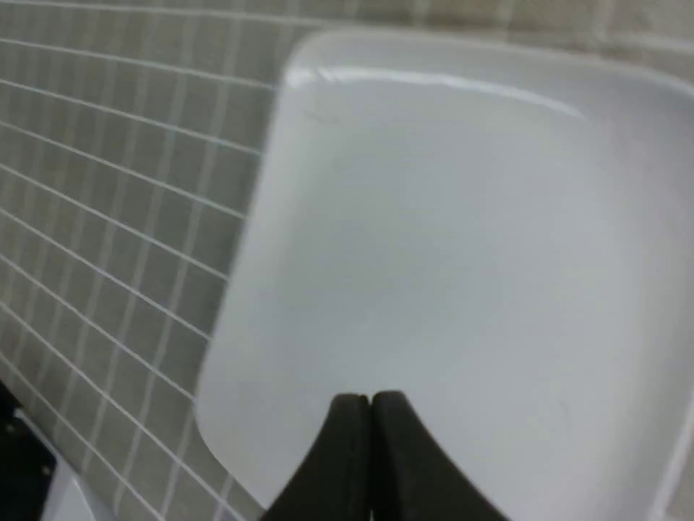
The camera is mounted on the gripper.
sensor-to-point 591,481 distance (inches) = 10.2
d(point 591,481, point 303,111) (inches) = 9.5
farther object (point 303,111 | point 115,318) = point 115,318
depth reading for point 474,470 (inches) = 11.5
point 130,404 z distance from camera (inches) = 19.2
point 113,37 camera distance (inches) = 22.6
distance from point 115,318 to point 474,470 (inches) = 13.2
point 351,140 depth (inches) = 13.9
